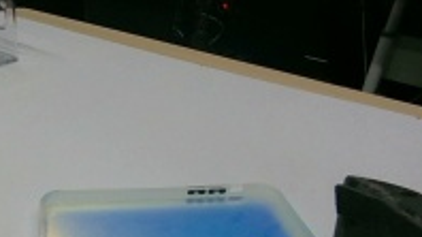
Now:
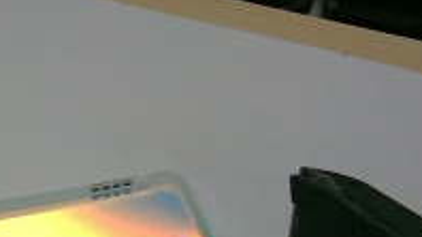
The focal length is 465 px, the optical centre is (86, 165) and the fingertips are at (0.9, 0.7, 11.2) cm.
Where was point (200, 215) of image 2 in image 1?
[297, 221]
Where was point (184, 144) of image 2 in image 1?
[273, 167]
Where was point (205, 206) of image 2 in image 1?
[301, 214]
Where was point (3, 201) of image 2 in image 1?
[101, 192]
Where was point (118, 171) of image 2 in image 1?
[212, 180]
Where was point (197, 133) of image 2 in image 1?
[285, 160]
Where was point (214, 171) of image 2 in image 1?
[305, 190]
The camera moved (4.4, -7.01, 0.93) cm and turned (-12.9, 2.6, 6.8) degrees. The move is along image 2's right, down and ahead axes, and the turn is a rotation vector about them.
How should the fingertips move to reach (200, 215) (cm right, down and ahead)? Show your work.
In image 1: (297, 221)
Lens distortion: small
Corrected for the turn = (297, 221) rotated by (12.9, -2.6, -6.8) degrees = (272, 92)
Parallax in y = 92 − 215 = -123 px
Pixels from centre = 92 − 165 = -73 px
Depth = (focal length × move down − pixels from centre × move ahead) ÷ parallax = (465 × (-7.01) − (-73) × 0.93) ÷ (-123) = (-3259.65 − (-67.89)) ÷ (-123) = -3191.76 ÷ (-123) = 25.9 cm
Right of the camera = (x − centre x) × depth ÷ focal length = (200 − 86) × 25.9 ÷ 465 = 6.3 cm
Down from the camera = (y − centre y) × depth ÷ focal length = (215 − 165) × 25.9 ÷ 465 = 2.8 cm
Offset = (right, down, depth) − fingertips = (6.3, 2.8, 25.9) − (0.9, 0.7, 11.2) = (5.4, 2.1, 14.7) cm
Between the fingers? no
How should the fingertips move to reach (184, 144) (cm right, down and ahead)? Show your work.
In image 1: (273, 167)
Lens distortion: small
Corrected for the turn = (273, 167) rotated by (12.9, -2.6, -6.8) degrees = (247, 40)
Parallax in y = 40 − 144 = -104 px
Pixels from centre = 40 − 165 = -125 px
Depth = (focal length × move down − pixels from centre × move ahead) ÷ parallax = (465 × (-7.01) − (-125) × 0.93) ÷ (-104) = (-3259.65 − (-116.25)) ÷ (-104) = -3143.4 ÷ (-104) = 30.2 cm
Right of the camera = (x − centre x) × depth ÷ focal length = (184 − 86) × 30.2 ÷ 465 = 6.4 cm
Down from the camera = (y − centre y) × depth ÷ focal length = (144 − 165) × 30.2 ÷ 465 = -1.4 cm
Offset = (right, down, depth) − fingertips = (6.4, -1.4, 30.2) − (0.9, 0.7, 11.2) = (5.5, -2.1, 19.0) cm
Between the fingers? no
